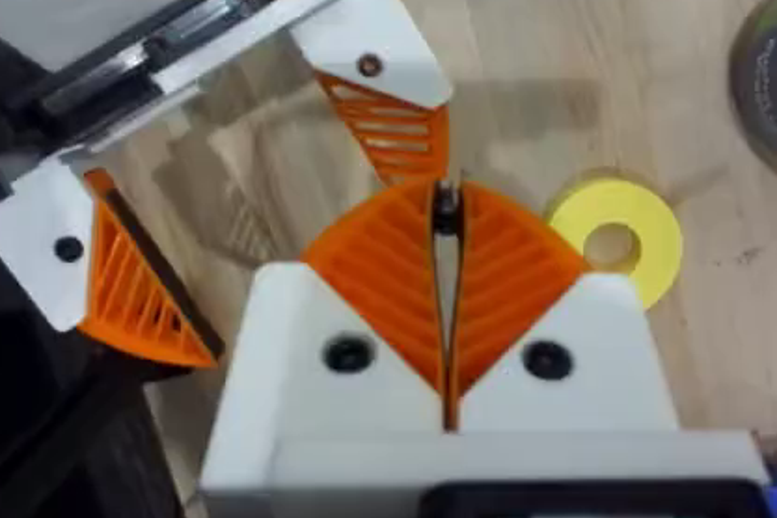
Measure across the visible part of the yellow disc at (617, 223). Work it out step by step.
Actual size ≈ 8.7 cm
Opposite edges: (573, 186), (677, 273)
Size in the image = √((677 - 573)² + (273 - 186)²) = 136 px
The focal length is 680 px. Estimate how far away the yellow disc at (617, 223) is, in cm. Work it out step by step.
Distance from the camera = focal length · actual size / size in the image = 680 · 8.7 / 136 = 43.5 cm
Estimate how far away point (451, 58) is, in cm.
42.2
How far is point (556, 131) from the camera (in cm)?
43.0
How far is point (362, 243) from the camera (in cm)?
17.2
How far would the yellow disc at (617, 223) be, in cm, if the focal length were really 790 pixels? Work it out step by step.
Distance from the camera = focal length · actual size / size in the image = 790 · 8.7 / 136 = 50.5 cm
